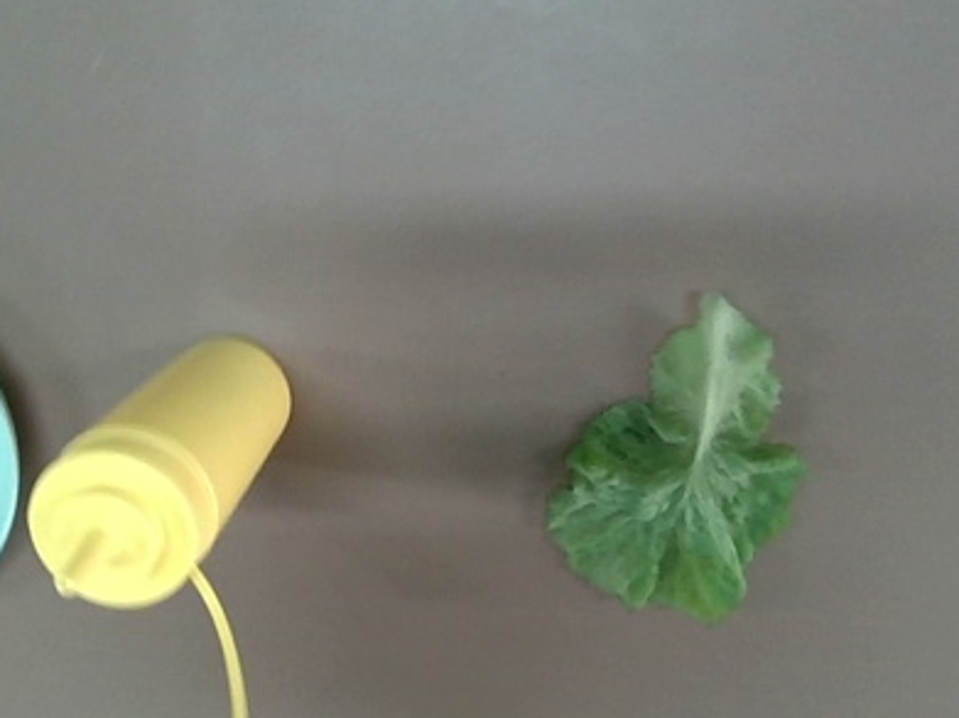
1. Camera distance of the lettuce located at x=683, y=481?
about 47.0 cm
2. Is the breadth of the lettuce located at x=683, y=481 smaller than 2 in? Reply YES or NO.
NO
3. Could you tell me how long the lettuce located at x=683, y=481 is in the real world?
about 15.6 cm
